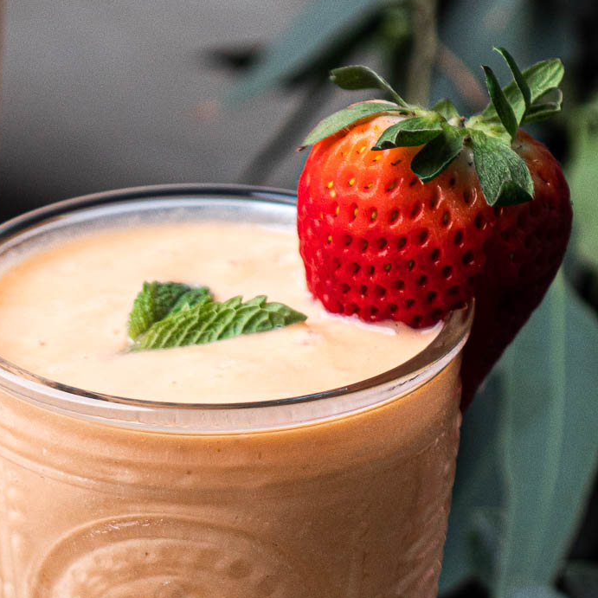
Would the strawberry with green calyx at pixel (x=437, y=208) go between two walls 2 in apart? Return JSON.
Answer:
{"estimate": true}
